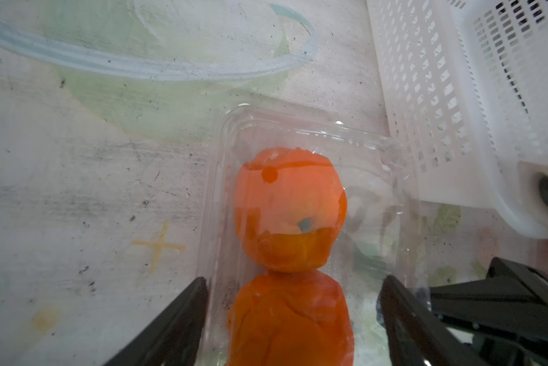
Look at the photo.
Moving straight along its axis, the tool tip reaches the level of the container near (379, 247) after 8.3cm.
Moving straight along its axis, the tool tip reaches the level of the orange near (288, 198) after 4.2cm.
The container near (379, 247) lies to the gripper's right.
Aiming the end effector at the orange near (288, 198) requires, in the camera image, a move up.
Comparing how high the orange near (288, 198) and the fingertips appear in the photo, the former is higher.
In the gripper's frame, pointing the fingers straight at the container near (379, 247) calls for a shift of 7.5cm to the right and 6.2cm down.
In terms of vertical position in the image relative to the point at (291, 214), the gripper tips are further down.
